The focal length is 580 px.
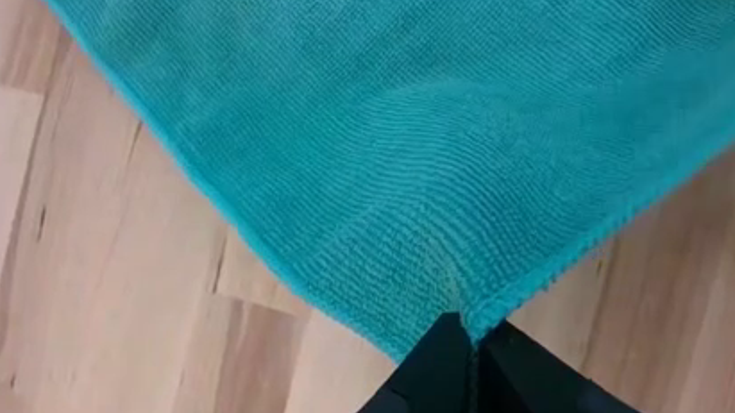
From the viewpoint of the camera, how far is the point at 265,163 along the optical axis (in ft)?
0.662

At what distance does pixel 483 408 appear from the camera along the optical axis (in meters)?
0.086

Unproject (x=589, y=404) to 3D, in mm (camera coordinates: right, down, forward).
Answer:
(26, 23, 65)

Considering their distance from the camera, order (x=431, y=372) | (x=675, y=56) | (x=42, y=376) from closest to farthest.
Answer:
(x=431, y=372)
(x=675, y=56)
(x=42, y=376)

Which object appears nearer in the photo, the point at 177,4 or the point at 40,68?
the point at 177,4

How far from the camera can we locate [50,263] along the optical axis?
9.44 inches

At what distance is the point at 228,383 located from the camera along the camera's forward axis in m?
0.219

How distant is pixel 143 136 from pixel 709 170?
8.12 inches

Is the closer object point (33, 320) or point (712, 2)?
point (712, 2)

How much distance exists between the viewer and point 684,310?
182mm

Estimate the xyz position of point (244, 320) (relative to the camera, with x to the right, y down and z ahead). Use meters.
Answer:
(-0.046, 0.043, 0.219)

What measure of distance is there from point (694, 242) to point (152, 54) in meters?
0.203

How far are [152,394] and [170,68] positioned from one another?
0.123 m

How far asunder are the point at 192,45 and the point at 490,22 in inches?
4.28

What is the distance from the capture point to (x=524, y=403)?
2.63 inches

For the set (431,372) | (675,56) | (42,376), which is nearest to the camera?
(431,372)

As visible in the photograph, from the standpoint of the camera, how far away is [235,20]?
21.9 cm

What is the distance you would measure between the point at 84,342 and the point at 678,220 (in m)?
0.226

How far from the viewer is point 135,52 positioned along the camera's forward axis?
0.735ft

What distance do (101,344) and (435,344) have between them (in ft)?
0.617

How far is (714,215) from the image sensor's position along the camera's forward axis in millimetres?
182

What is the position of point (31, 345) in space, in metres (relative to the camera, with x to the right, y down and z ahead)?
(-0.135, 0.056, 0.240)

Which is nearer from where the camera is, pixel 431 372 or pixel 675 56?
pixel 431 372
